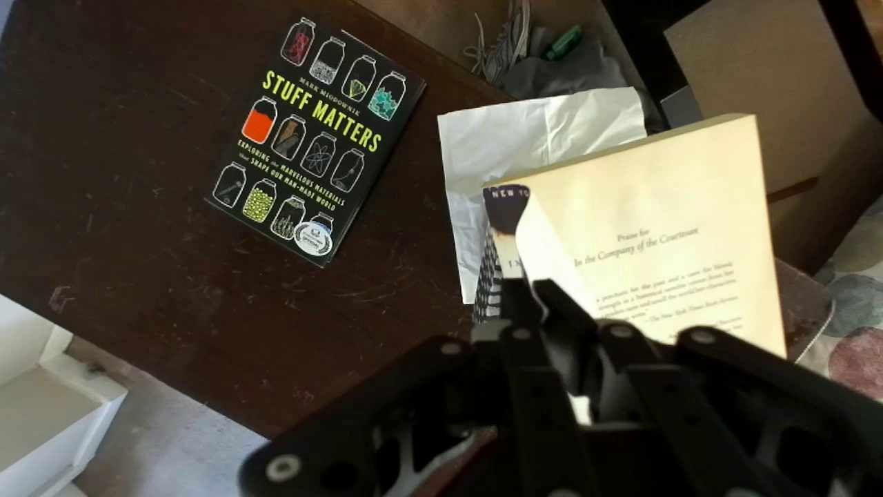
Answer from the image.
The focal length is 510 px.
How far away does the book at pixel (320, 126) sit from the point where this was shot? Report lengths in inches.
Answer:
20.2 inches
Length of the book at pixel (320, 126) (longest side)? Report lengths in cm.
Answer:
22.5 centimetres
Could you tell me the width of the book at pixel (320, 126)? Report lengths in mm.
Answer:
152 millimetres
